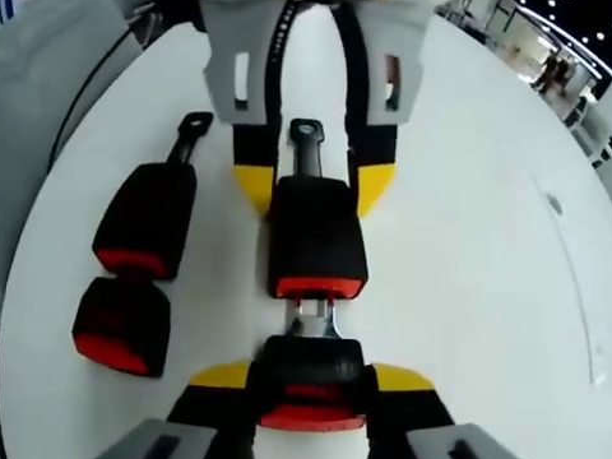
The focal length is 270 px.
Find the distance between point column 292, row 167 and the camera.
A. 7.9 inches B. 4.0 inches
A
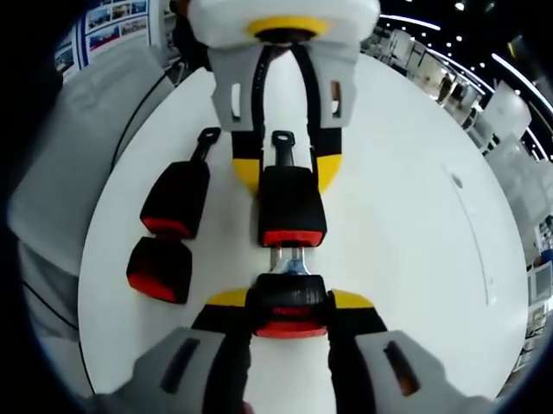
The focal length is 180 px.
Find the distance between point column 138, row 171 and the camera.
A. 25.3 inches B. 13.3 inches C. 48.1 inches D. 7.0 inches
D
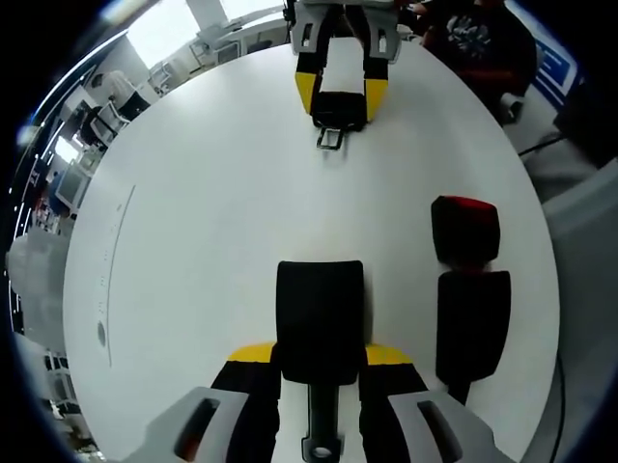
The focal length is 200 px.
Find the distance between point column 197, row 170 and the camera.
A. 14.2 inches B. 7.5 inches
B
